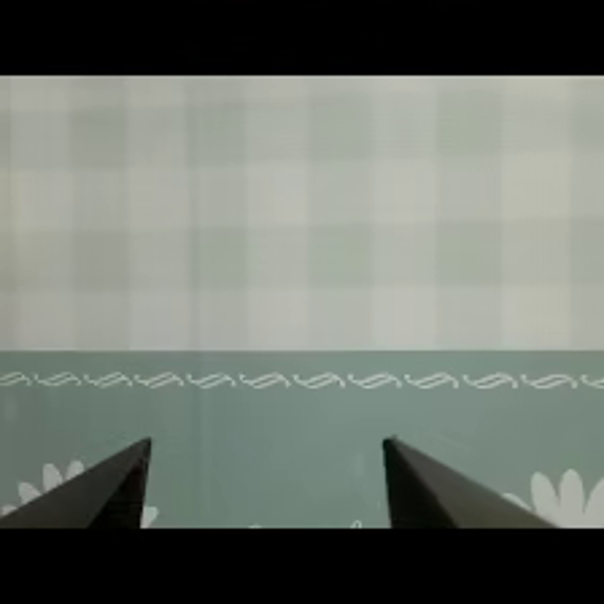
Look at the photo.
How far from the camera would you say the spot at pixel (93, 373) is?
A: 0.43 meters B: 0.20 meters
A
Let me know the depth of the spot at pixel (117, 386).
A: 0.65 meters B: 0.28 meters C: 0.43 meters D: 0.98 meters
C
Say the depth of the spot at pixel (562, 384).
A: 0.55 meters B: 0.28 meters C: 0.78 meters D: 0.39 meters
D
Would the spot at pixel (540, 322) be more than 0.2 meters from the camera in this shot?
A: Yes B: No
A
Depth of the spot at pixel (163, 119) from the viewer?
A: 0.42 meters B: 0.19 meters
A
